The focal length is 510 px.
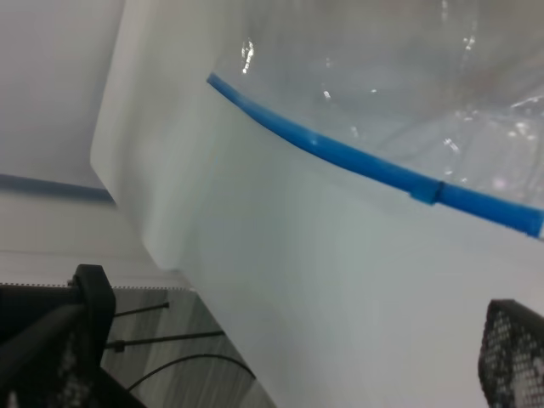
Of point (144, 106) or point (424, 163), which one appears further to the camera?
point (144, 106)

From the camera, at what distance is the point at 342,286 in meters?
0.337

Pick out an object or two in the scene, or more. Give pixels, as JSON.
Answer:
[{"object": "strip", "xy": [365, 166]}]

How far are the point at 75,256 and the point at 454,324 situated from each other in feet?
4.579

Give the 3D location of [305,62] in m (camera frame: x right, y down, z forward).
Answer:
(0.028, -0.115, 0.410)

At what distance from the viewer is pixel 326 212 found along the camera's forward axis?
362 mm

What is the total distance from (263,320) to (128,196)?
38.1 cm

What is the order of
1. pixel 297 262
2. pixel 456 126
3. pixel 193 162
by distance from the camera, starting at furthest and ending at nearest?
pixel 193 162, pixel 297 262, pixel 456 126

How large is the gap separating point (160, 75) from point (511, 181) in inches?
21.11

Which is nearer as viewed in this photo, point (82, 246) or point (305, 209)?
point (305, 209)

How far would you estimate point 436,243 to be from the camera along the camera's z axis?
0.279 meters

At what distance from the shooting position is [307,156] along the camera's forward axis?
39.0 centimetres

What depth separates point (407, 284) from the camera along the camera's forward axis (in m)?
0.293

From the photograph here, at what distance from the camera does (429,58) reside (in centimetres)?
30.4

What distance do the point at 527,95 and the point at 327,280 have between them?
0.168 m

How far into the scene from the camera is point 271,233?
415mm

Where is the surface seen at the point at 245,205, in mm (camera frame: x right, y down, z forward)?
(-22, -2, 456)

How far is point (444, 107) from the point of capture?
28.9 centimetres
